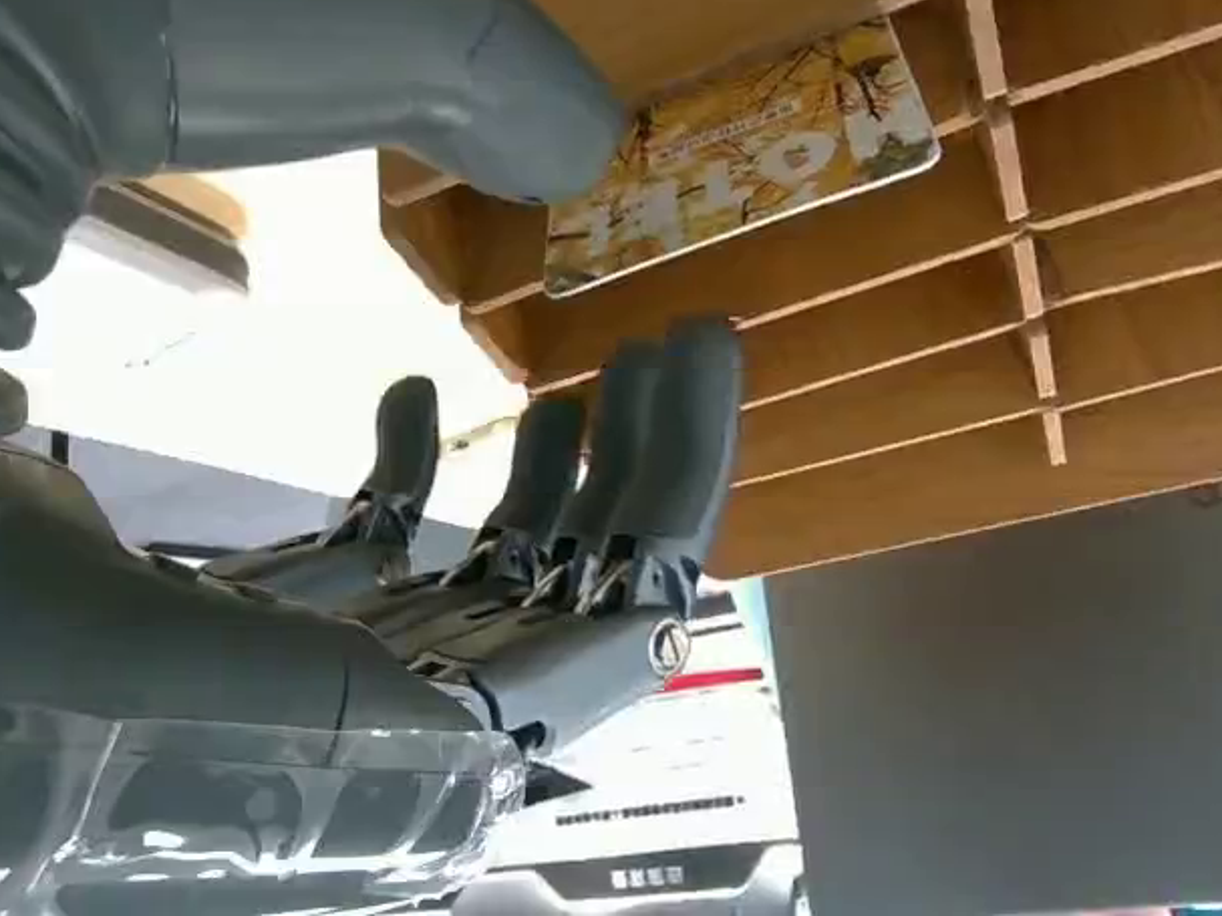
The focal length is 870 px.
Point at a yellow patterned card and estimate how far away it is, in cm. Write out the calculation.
Position in the image: (796, 131)
Edges: (550, 216), (917, 88)
Span in the image = √((917 − 550)² + (216 − 88)²) = 389 px
Real span ≈ 5.4 cm
Depth = focal length × real span ÷ span in the image = 870 × 5.4 ÷ 389 = 12.1 cm
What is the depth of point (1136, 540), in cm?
28.5
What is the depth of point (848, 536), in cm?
22.6
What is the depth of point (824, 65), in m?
0.124
